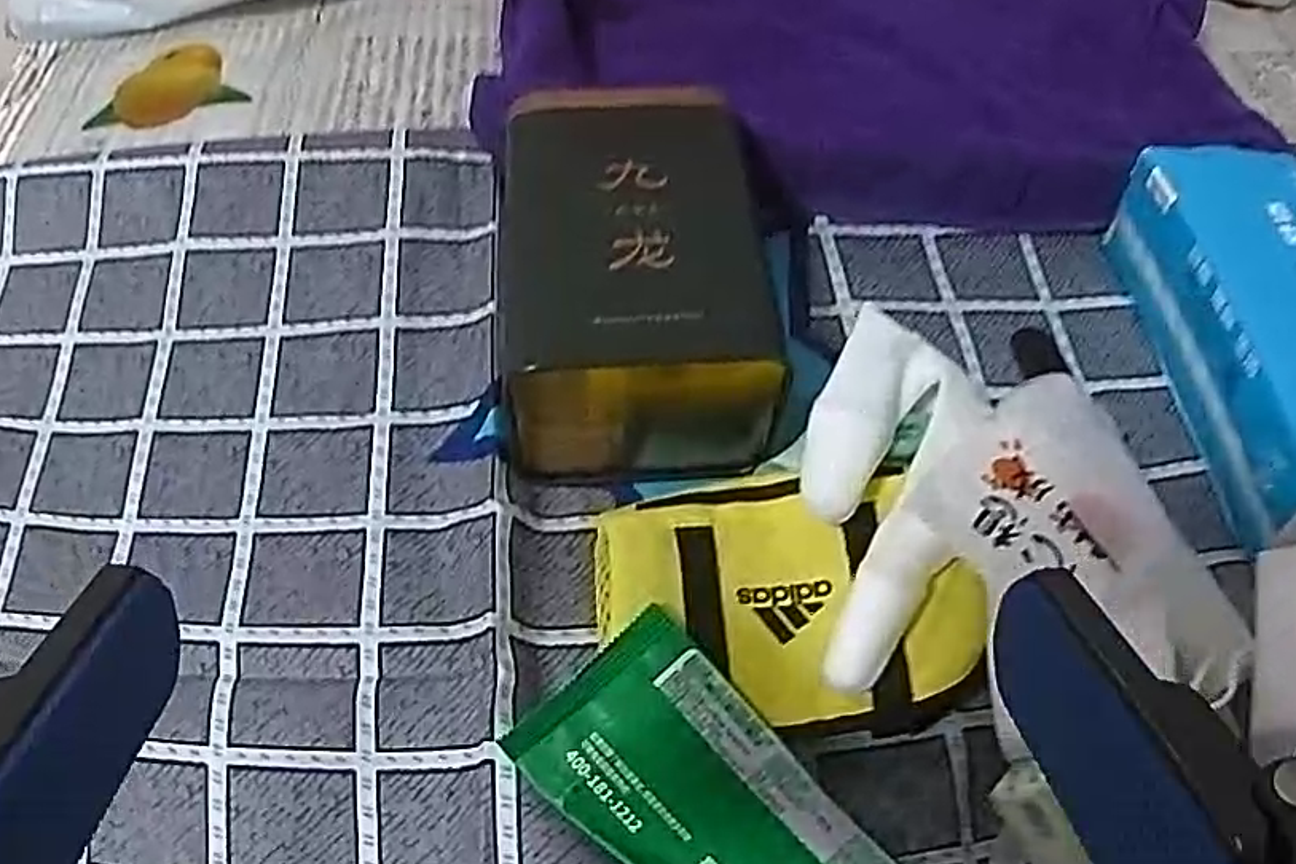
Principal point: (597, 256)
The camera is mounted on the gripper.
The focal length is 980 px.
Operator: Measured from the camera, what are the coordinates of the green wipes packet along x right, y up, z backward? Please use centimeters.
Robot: (1.6, -11.3, -22.5)
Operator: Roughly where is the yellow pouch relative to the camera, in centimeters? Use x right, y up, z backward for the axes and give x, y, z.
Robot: (4.3, -7.4, -26.2)
